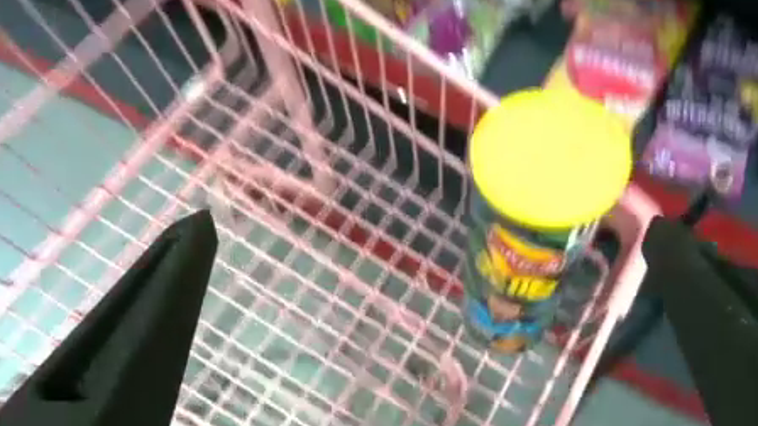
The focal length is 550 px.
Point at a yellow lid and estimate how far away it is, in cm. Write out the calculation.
Pixel: (549, 147)
Edge pixels: (469, 158), (631, 158)
Size in the image = 631 - 469 = 162 px
Actual size: about 7.5 cm
Depth = focal length * actual size / size in the image = 550 * 7.5 / 162 = 25.5 cm
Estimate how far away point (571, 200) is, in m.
0.246
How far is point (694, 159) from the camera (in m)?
0.601
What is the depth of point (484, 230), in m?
0.275
